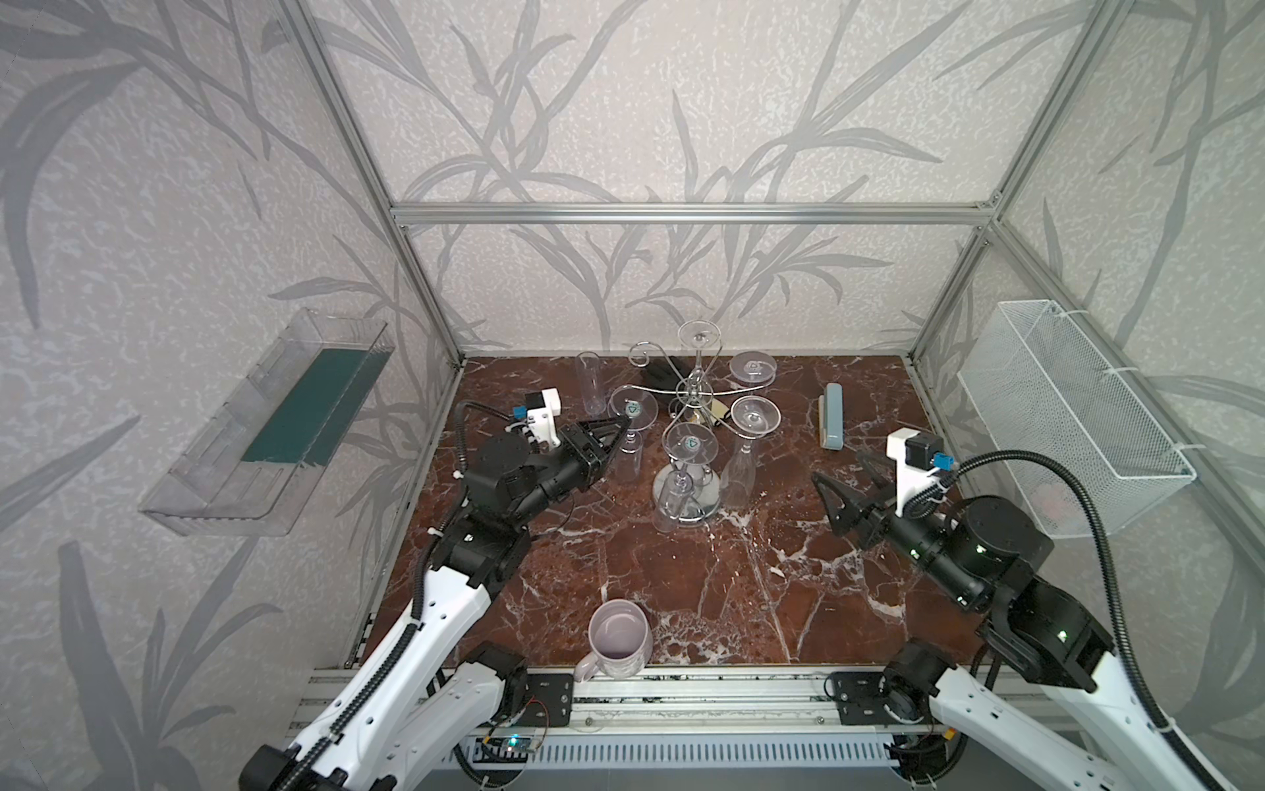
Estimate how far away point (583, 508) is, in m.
0.97
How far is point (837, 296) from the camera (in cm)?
115.8
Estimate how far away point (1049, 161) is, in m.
0.86
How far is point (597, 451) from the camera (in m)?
0.62
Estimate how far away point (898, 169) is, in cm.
92.9
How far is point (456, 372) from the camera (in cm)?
126.2
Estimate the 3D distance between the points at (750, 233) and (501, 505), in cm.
77.7
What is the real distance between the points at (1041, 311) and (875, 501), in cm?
55.8
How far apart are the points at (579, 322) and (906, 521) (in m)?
0.89
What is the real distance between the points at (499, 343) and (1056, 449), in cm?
119.2
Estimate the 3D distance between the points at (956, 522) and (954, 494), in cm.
62.1
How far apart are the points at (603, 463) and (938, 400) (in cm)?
96.1
